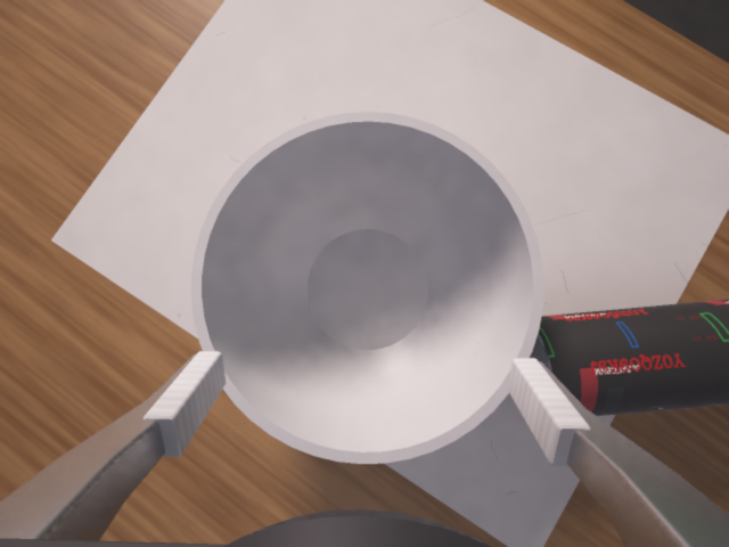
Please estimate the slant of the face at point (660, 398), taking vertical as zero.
54 degrees
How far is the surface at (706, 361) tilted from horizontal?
1 degree
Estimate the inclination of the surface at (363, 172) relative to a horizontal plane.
58 degrees
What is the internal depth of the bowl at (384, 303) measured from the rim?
66mm
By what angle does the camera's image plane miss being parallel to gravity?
84 degrees
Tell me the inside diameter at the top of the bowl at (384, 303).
144mm
